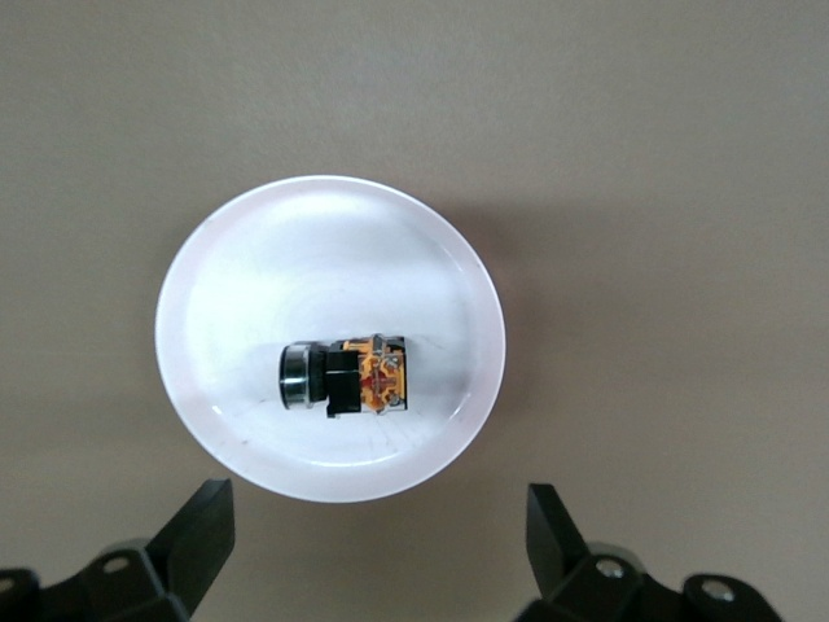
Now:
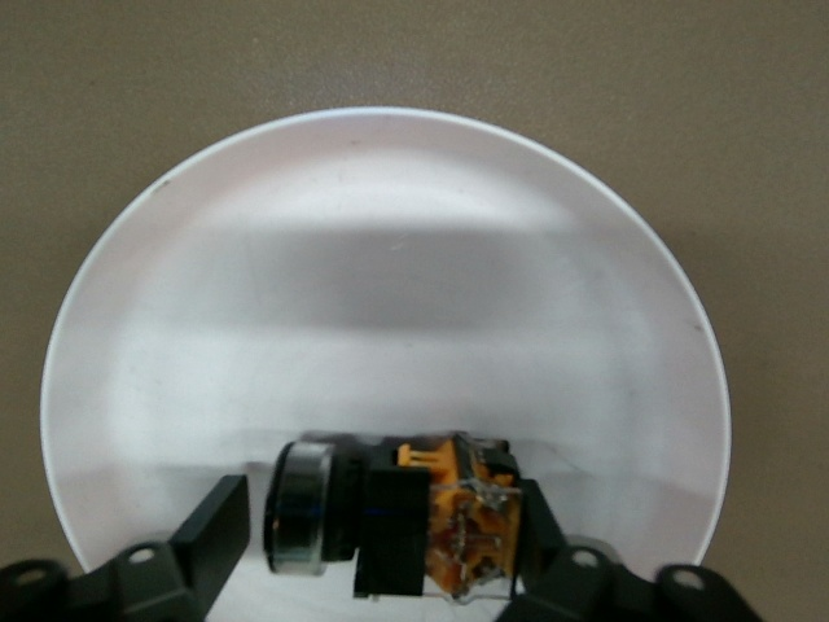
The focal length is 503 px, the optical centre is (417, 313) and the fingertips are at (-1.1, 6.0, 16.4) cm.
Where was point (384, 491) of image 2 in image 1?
[336, 362]
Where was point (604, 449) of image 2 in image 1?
[453, 335]
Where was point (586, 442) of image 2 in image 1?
[443, 332]
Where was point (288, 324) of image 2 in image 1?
[277, 285]
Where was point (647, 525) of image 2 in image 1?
[478, 374]
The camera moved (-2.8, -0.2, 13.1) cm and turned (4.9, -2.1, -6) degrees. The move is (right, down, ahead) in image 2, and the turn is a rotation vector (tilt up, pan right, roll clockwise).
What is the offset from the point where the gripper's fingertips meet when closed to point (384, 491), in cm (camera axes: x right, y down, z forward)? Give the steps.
In image 1: (336, 362)
Lens distortion: small
With the camera's turn undone = (336, 362) rotated by (-4.9, 2.1, 6) degrees = (347, 398)
Shift in y = 398 - 491 = -93 px
Pixels from centre = 398 - 313 = 85 px
Depth = (focal length * move down - pixels from centre * move ahead) / shift = (503 * (-0.2) - 85 * 13.1) / (-93) = (-100.6 - 1113.5) / (-93) = -1214.1 / (-93) = 13.1 cm
Right of the camera = (x - centre x) * depth / focal length = (384 - 417) * 13.1 / 503 = -0.9 cm
Down from the camera = (y - centre y) * depth / focal length = (491 - 313) * 13.1 / 503 = 4.6 cm
From the fingertips = (right, down, depth) - fingertips = (-0.9, 4.6, 13.1) - (-1.1, 6.0, 16.4) = (0.2, -1.4, -3.3) cm
Would the fingertips close on that exact spot? maybe
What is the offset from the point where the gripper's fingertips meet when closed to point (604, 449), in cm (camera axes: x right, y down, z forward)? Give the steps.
In image 1: (453, 335)
Lens distortion: small
With the camera's turn undone = (453, 335) rotated by (-4.9, 2.1, 6) degrees = (467, 383)
Shift in x = 467 - 604 = -137 px
Pixels from centre = 467 - 417 = 50 px
Depth = (focal length * move right - pixels from centre * move ahead) / shift = (503 * (-2.8) - 50 * 13.1) / (-137) = (-1408.4 - 655) / (-137) = -2063.4 / (-137) = 15.1 cm
Right of the camera = (x - centre x) * depth / focal length = (604 - 417) * 15.1 / 503 = 5.6 cm
Down from the camera = (y - centre y) * depth / focal length = (449 - 313) * 15.1 / 503 = 4.1 cm
From the fingertips = (right, down, depth) - fingertips = (5.6, 4.1, 15.1) - (-1.1, 6.0, 16.4) = (6.7, -1.9, -1.3) cm
Would the fingertips close on that exact spot? no
